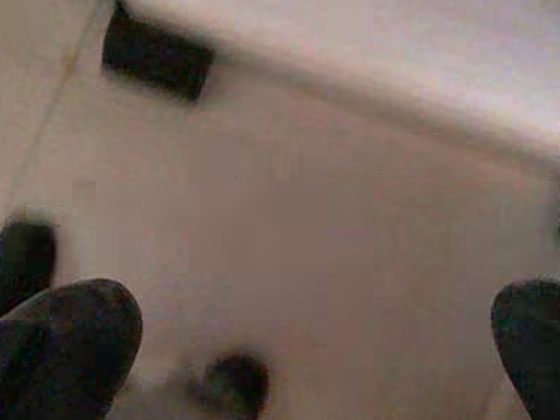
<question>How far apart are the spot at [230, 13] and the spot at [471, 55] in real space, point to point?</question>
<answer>It's about 246mm.</answer>
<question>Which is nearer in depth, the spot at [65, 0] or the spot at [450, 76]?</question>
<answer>I'd say the spot at [450, 76].</answer>
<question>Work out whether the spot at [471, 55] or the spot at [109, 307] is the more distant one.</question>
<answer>Probably the spot at [471, 55].</answer>
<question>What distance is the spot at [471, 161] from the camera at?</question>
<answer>653mm, roughly.</answer>
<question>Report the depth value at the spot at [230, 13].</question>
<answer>I'd estimate 618mm.</answer>
